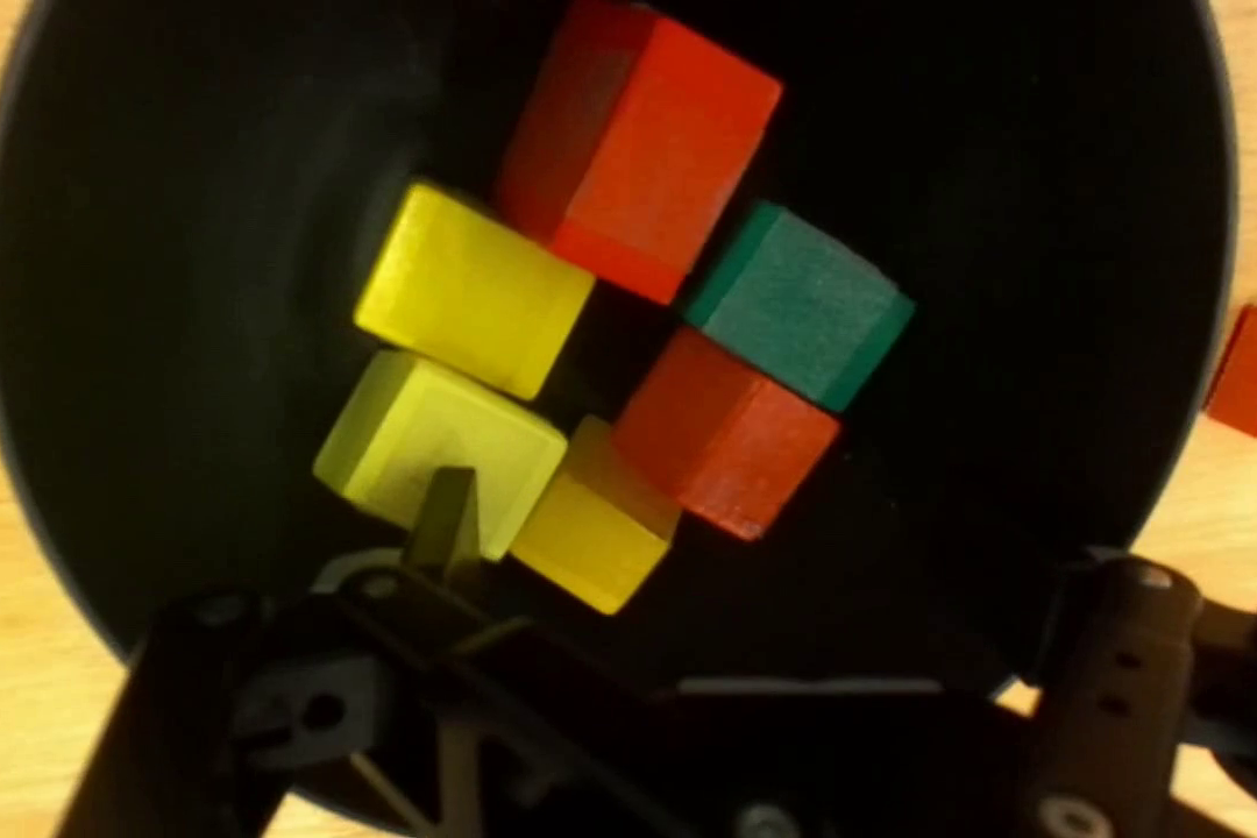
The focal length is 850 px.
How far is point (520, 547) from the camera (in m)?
0.168
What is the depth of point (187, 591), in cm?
13.5
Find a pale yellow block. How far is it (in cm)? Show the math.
Pixel: (496, 437)
Opposite edges: (346, 407), (533, 506)
Span in the image = √((533 − 346)² + (506 − 407)²) = 212 px
Real span ≈ 4.0 cm
Distance from the camera = focal length × real span ÷ span in the image = 850 × 4.0 ÷ 212 = 16.0 cm
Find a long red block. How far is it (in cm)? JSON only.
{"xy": [667, 151], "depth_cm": 13.4}
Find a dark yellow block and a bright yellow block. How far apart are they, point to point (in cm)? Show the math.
Dark yellow block: pixel (583, 541), depth ≈ 16.5 cm
Bright yellow block: pixel (475, 286), depth ≈ 15.1 cm
Difference in the image plane ≈ 5.1 cm
Depth difference = 16.5 − 15.1 = 1.4 cm
Total distance = √(difference in the image plane² + depth difference²) = √(5.1² + 1.4²) = 5.3 cm
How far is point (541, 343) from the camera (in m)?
0.157
